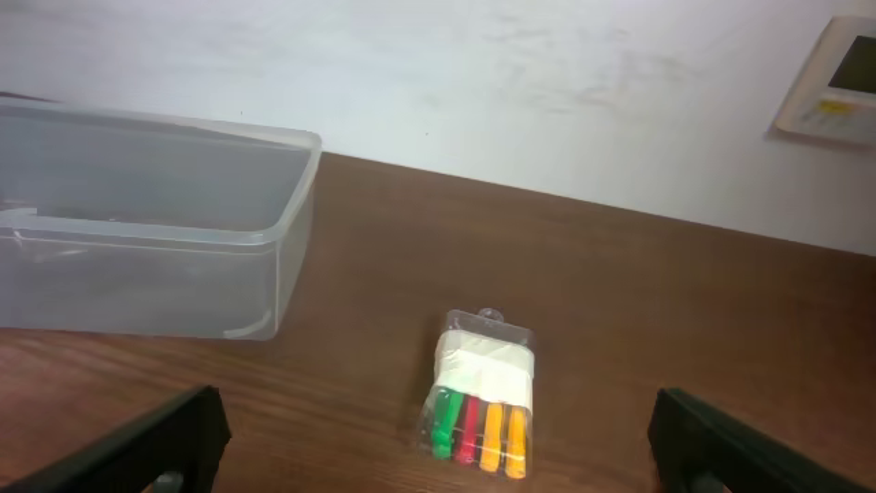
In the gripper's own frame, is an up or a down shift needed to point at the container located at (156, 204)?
down
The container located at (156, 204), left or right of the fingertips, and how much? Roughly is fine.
left 27 cm
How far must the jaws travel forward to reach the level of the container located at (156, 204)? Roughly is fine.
33 cm
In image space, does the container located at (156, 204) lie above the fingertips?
yes
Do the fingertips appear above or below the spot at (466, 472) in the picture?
above
